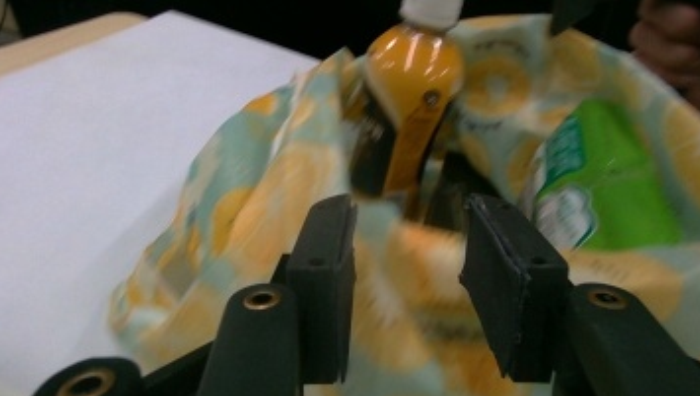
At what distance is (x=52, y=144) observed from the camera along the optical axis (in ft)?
1.072

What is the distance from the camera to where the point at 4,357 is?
210 millimetres

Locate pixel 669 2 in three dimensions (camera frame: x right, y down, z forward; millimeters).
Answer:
(183, -112, 236)

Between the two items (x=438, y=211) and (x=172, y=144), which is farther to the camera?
(x=172, y=144)

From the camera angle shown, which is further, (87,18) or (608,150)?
(87,18)

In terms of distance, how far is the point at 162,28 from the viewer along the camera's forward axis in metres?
0.507

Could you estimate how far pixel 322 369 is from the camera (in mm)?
76

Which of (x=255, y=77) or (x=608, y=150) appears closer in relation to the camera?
(x=608, y=150)

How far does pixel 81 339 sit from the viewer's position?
22.1 centimetres

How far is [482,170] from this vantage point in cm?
28.0

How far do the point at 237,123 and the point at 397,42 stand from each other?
0.099m

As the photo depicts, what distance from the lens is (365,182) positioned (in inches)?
11.15

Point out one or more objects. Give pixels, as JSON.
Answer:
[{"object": "green packet", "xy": [606, 178]}]

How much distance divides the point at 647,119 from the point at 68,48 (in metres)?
0.529

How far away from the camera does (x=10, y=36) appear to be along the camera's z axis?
165.4 cm

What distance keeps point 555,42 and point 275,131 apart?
159mm

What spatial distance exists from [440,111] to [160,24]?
413 mm

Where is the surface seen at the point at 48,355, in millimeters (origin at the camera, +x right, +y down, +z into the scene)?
(-148, 78, 213)
